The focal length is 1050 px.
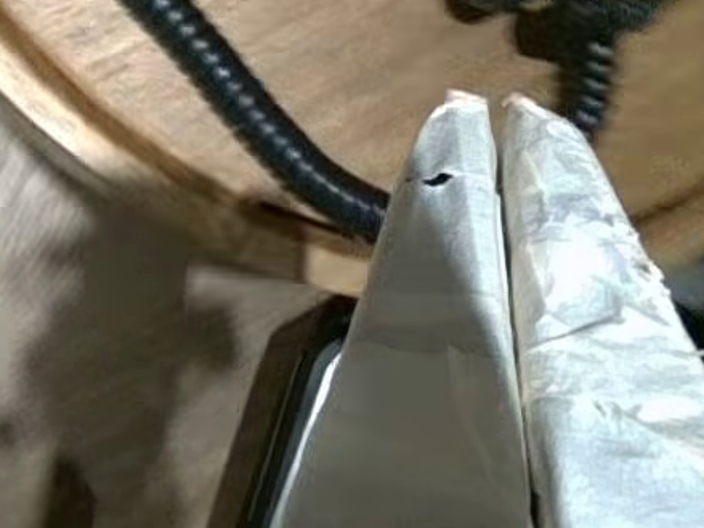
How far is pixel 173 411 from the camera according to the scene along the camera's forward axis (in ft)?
3.019

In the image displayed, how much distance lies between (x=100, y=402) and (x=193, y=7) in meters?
0.652

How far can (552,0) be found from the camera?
0.317 metres

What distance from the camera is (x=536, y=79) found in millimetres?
348

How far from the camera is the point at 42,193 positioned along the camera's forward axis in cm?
86.7

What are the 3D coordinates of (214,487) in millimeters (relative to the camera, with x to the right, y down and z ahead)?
(-119, 196, 940)

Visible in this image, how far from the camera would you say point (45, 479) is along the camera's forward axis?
2.926 ft

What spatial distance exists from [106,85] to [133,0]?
2.6 centimetres

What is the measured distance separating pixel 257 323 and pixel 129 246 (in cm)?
13.3

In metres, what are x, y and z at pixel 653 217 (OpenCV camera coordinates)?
(0.107, -0.016, 0.358)

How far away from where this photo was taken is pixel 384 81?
333mm

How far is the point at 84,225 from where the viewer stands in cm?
87.8

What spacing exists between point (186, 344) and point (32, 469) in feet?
0.529

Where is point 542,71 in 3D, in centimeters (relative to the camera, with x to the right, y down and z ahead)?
(6.6, -6.6, 34.8)

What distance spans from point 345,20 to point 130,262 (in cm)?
60.0

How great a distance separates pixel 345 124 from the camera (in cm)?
33.1

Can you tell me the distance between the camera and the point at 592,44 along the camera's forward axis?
31.8 centimetres
